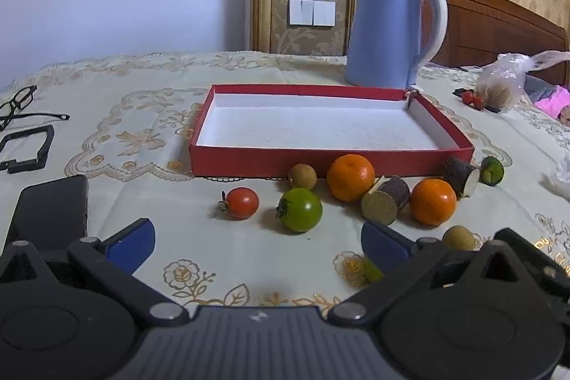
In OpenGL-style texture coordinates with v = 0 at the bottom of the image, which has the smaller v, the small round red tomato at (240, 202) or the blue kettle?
the small round red tomato
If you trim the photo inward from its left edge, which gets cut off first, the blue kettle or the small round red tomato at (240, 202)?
the small round red tomato
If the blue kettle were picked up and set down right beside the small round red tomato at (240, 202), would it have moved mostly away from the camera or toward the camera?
toward the camera
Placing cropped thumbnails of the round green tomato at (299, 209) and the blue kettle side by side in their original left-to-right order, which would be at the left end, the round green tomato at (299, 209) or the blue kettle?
the round green tomato
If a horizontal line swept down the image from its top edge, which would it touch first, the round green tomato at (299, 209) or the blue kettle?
the blue kettle
